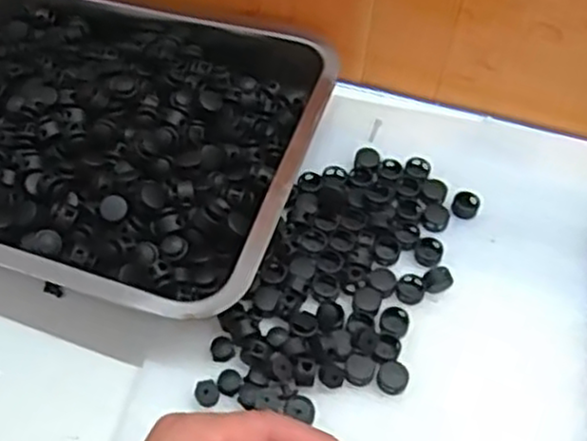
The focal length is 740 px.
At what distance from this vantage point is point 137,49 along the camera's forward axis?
52.0 centimetres

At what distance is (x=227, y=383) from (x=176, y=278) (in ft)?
0.220

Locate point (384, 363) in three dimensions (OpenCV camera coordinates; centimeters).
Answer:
(5.0, 8.0, 42.3)

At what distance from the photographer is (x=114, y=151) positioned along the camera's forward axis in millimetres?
464

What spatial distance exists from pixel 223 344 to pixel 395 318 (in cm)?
10.2

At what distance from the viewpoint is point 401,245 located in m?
0.472

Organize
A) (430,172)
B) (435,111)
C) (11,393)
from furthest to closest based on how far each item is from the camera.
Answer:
1. (435,111)
2. (430,172)
3. (11,393)

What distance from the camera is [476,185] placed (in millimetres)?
503

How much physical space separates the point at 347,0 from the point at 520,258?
212 mm

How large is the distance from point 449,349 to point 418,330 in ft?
0.067

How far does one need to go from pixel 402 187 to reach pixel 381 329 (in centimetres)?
10.5

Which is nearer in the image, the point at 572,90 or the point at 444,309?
the point at 444,309

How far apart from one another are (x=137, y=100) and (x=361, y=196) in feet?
0.528

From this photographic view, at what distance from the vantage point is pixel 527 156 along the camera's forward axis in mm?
525

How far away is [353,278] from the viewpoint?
45.5cm

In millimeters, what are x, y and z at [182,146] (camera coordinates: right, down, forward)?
(-71, -47, 471)

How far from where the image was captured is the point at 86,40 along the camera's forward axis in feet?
1.748

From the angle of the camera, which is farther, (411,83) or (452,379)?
(411,83)

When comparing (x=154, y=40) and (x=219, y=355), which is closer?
(x=219, y=355)

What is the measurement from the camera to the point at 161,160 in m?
0.455

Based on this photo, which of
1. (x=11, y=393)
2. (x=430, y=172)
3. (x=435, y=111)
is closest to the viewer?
(x=11, y=393)

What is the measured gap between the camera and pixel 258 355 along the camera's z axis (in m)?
0.417

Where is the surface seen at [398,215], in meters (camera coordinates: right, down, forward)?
(0.067, -0.004, 0.481)
